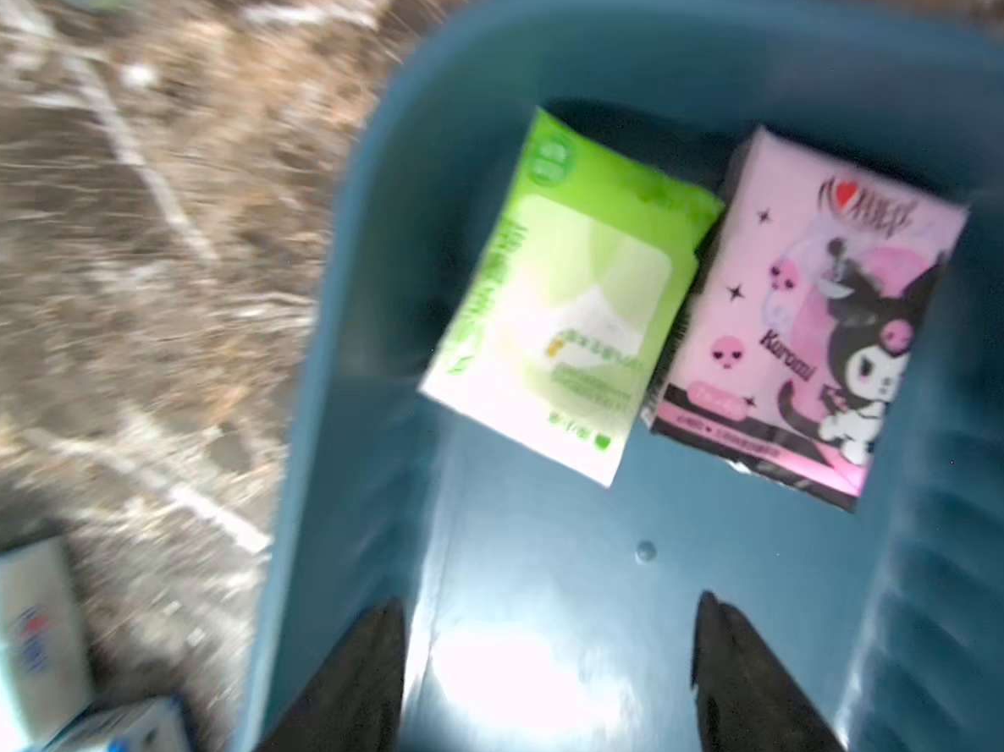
The z-distance from the camera to the pink cartoon-printed packet @ (795, 338) is 13.1 cm.
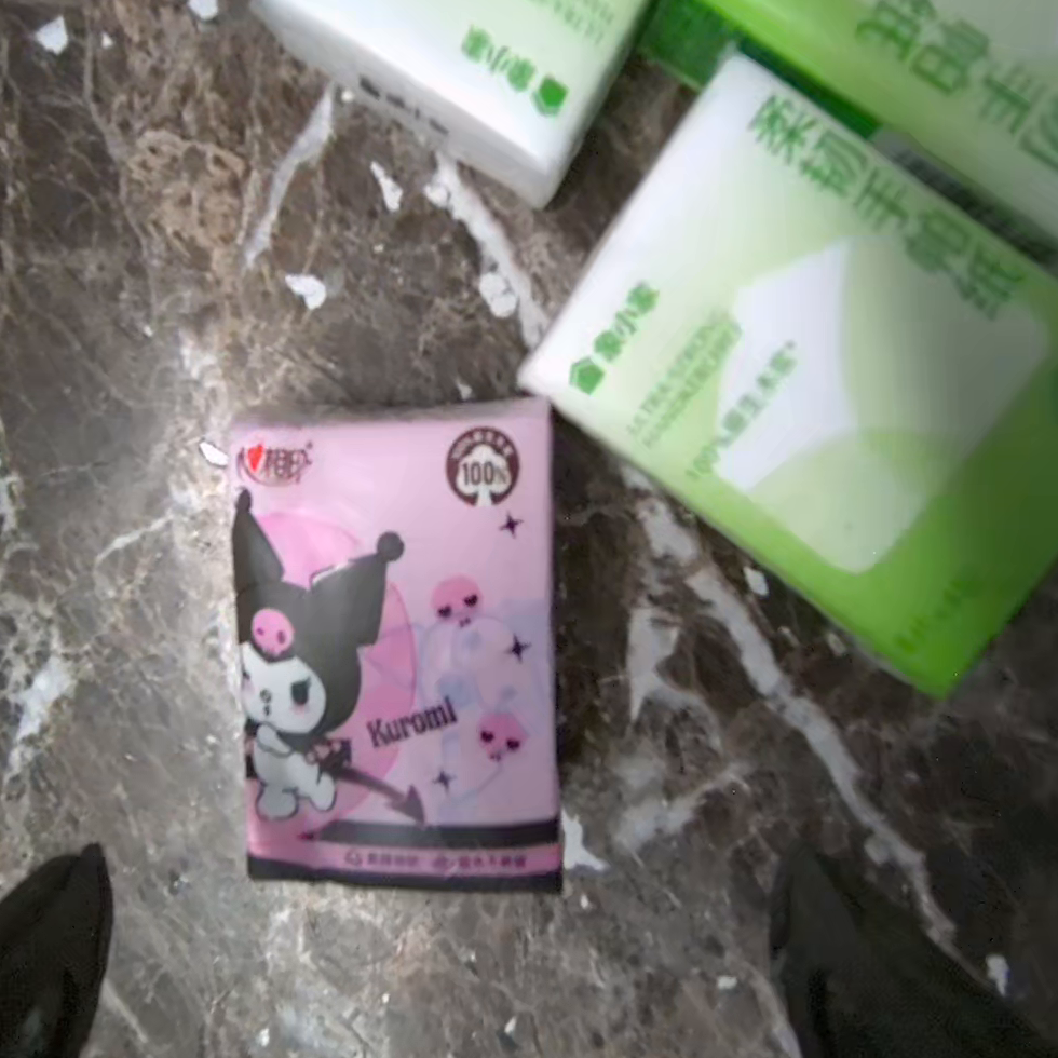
The z-distance from the camera to the green packet @ (856, 381) is 9.7 cm.
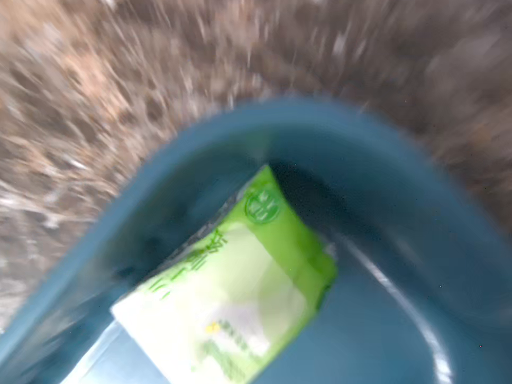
The z-distance from the camera to the lime-green packet is 12.2 cm.
